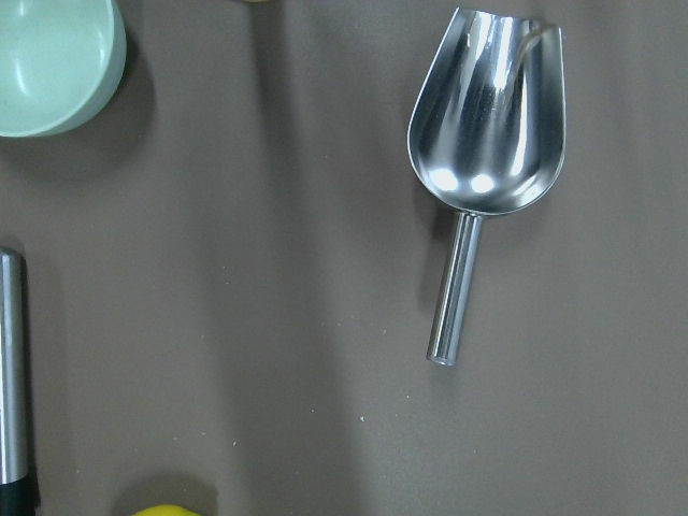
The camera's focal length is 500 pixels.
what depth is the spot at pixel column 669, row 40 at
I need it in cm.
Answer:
33.4
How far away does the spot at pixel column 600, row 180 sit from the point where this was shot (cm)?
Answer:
34.1
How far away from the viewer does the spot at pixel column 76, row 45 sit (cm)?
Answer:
36.3
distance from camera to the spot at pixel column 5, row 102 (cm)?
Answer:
35.2
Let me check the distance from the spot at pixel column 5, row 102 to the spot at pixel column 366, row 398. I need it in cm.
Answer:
33.3
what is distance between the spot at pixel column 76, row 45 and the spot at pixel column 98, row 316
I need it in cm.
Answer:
20.0
